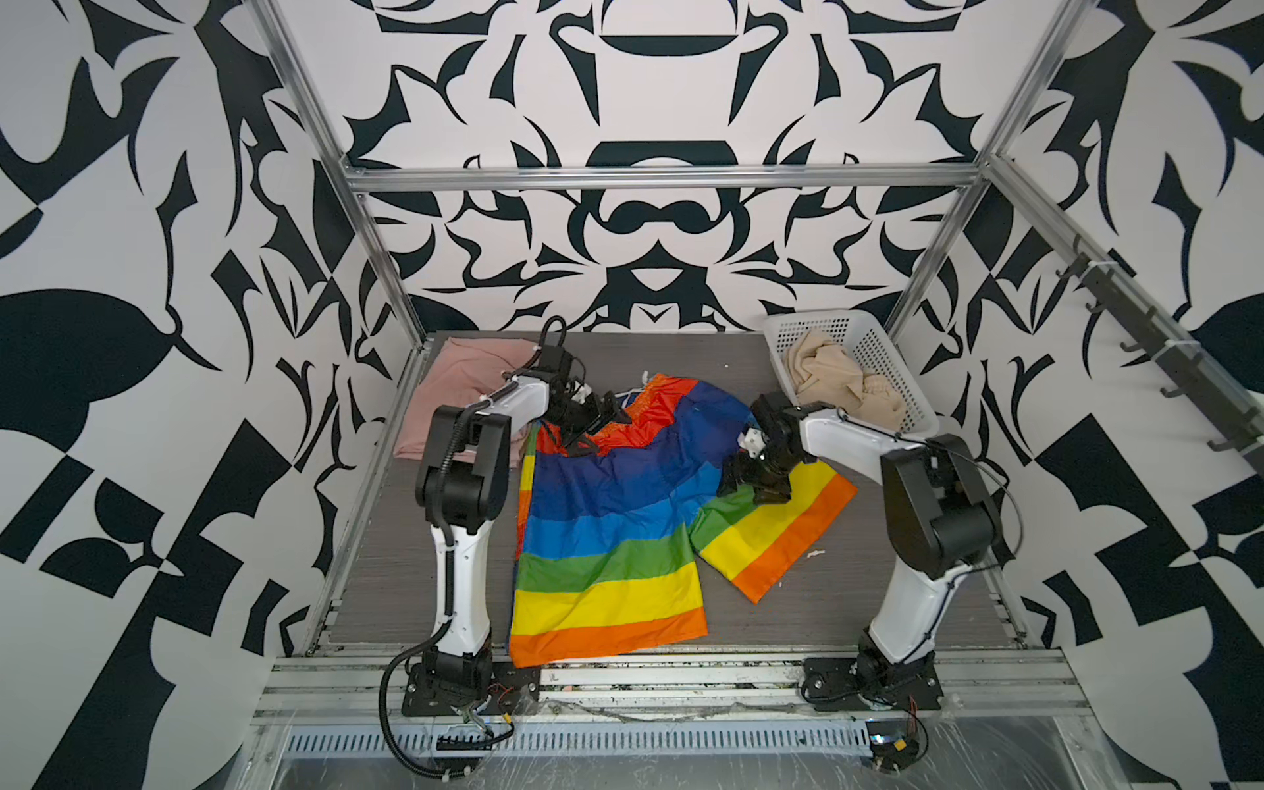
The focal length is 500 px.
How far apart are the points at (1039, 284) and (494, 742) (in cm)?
111.8
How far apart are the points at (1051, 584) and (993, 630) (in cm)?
11.7
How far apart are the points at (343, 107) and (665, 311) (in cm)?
75.7
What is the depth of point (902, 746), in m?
0.71
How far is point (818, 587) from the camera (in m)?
0.86
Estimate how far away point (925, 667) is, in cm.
66.2
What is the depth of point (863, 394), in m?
1.04
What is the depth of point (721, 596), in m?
0.85
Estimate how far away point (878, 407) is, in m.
1.00
